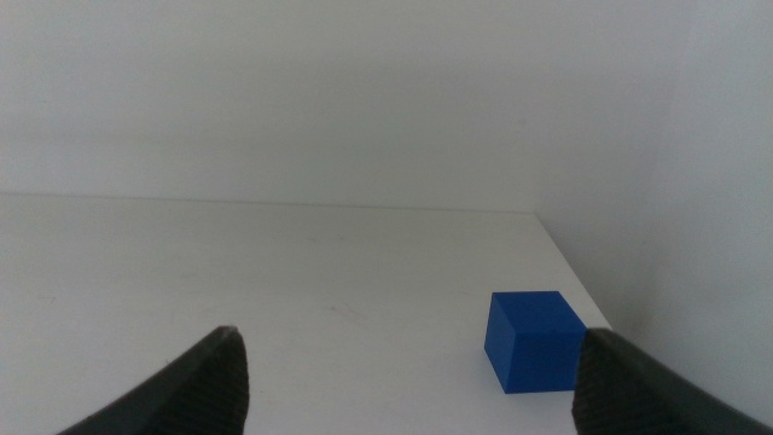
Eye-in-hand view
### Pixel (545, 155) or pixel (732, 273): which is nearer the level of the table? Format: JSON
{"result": "pixel (732, 273)"}

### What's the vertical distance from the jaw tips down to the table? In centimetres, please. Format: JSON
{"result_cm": 18.3}

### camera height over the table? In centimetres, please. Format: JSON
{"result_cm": 25.9}

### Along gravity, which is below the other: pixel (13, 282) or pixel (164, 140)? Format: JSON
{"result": "pixel (13, 282)"}

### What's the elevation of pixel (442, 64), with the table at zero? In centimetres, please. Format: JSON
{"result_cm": 17.4}

